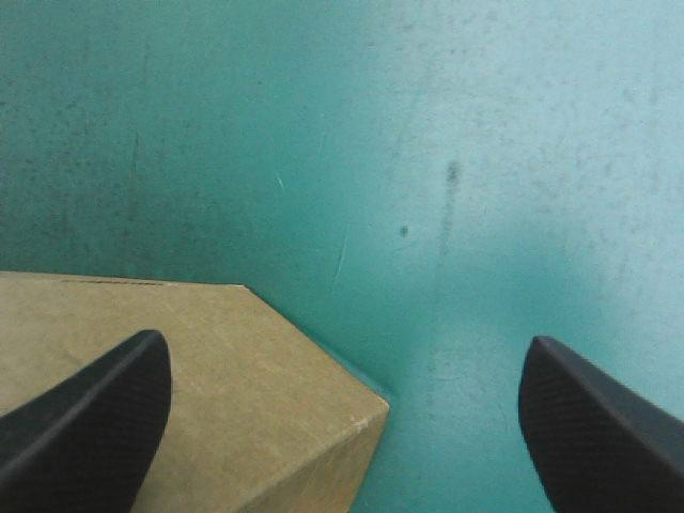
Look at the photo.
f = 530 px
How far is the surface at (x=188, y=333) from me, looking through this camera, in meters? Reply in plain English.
The surface at (x=188, y=333) sits 0.209 m from the camera.
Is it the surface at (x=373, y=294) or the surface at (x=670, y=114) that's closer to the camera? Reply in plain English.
Looking at the surface at (x=373, y=294) and the surface at (x=670, y=114), what sits nearer the lens is the surface at (x=670, y=114).
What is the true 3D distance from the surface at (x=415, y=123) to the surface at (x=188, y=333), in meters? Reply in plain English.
A string stretched from the surface at (x=415, y=123) to the surface at (x=188, y=333) would measure 0.147 m.
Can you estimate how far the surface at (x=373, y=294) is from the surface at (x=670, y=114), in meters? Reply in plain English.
The estimated distance from the surface at (x=373, y=294) to the surface at (x=670, y=114) is 0.156 m.
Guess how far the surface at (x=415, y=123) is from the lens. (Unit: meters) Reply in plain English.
From where the picture was taken, the surface at (x=415, y=123) is about 0.265 m away.
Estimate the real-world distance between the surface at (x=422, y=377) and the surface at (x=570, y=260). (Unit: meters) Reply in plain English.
The Euclidean distance from the surface at (x=422, y=377) to the surface at (x=570, y=260) measures 0.091 m.
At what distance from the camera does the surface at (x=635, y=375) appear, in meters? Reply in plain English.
Measured from the camera, the surface at (x=635, y=375) is 0.233 m away.
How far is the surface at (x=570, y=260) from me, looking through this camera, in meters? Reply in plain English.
Measured from the camera, the surface at (x=570, y=260) is 0.242 m away.
